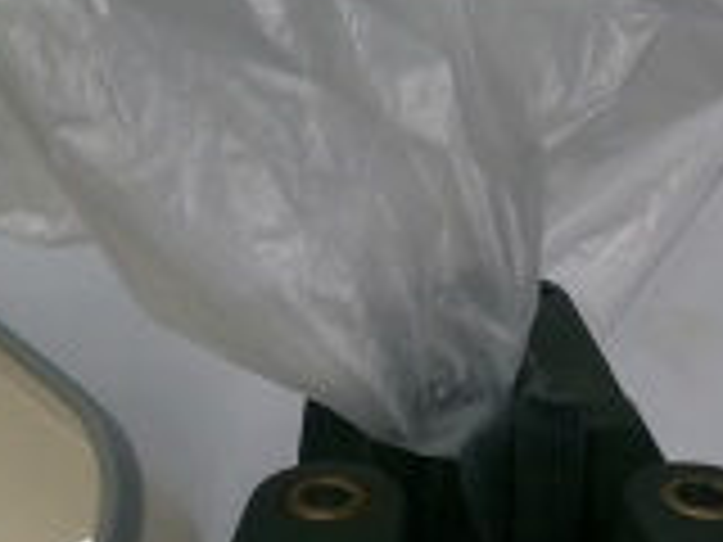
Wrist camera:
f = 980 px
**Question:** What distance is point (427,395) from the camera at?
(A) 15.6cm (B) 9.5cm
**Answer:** (B) 9.5cm

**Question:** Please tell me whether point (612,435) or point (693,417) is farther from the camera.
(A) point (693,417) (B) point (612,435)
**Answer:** (A) point (693,417)

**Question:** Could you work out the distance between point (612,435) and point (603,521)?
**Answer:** 0.8cm

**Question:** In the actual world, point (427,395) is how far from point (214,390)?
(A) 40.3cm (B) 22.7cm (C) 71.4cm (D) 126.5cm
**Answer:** (B) 22.7cm

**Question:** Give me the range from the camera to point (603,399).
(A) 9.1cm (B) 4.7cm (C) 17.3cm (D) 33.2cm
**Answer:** (A) 9.1cm

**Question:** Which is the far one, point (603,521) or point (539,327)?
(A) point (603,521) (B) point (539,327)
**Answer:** (B) point (539,327)

